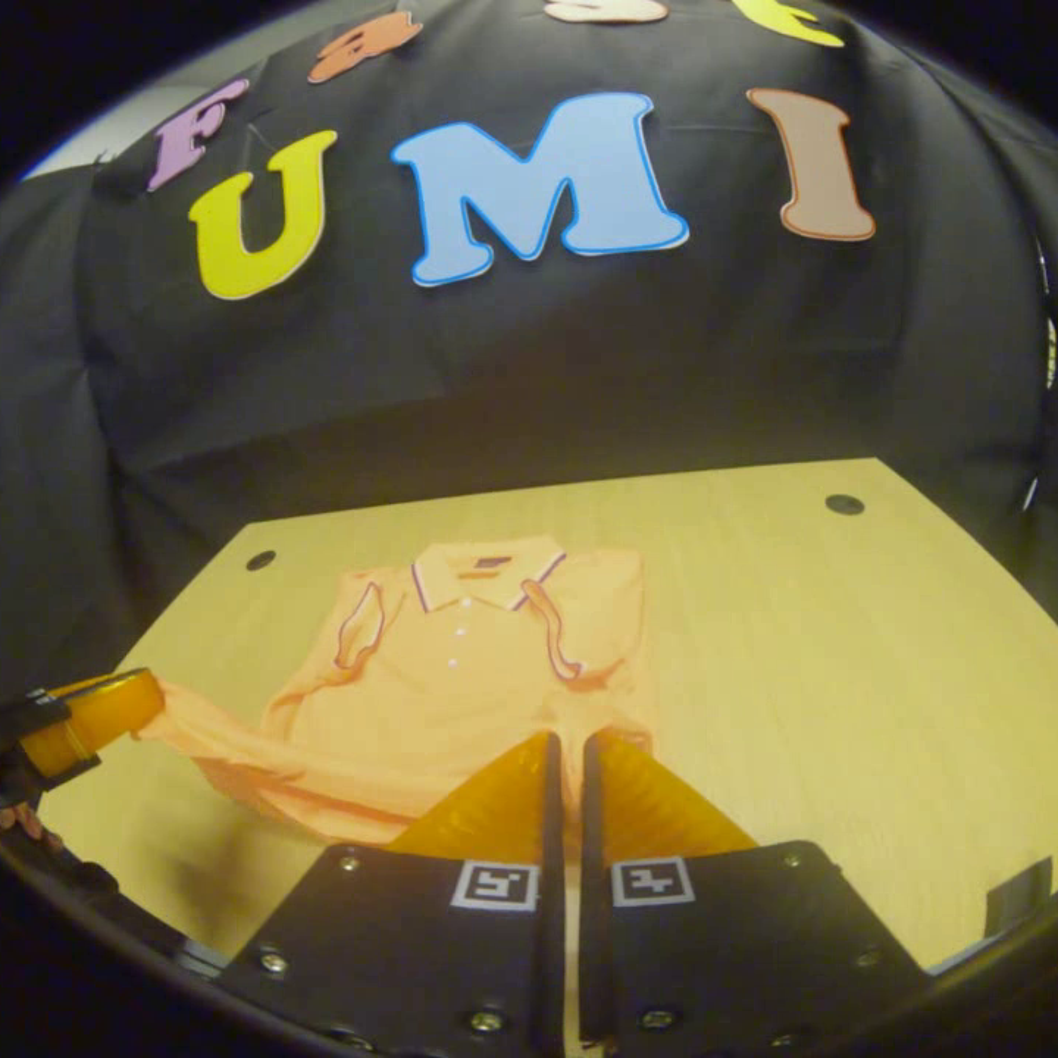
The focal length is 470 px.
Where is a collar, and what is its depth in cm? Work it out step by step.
Pixel: (516, 560)
Endpoints: (414, 582), (552, 570)
Apparent span = √((552 − 414)² + (582 − 570)²) = 139 px
Real span ≈ 16.0 cm
Distance = focal length × real span ÷ apparent span = 470 × 16.0 ÷ 139 = 54.1 cm
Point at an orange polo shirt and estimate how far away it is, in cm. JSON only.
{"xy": [478, 651], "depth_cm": 41.5}
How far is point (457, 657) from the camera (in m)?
0.411
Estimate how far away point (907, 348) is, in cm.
48.7
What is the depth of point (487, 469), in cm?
68.4
